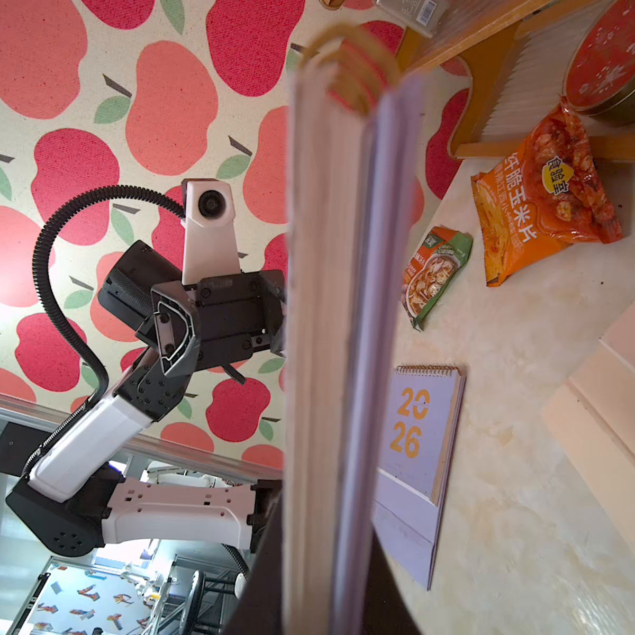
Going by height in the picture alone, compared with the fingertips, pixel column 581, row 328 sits higher.
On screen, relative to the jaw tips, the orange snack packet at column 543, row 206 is higher.
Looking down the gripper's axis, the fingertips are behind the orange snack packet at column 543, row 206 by 10.4 in.
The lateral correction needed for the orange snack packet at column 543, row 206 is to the right.
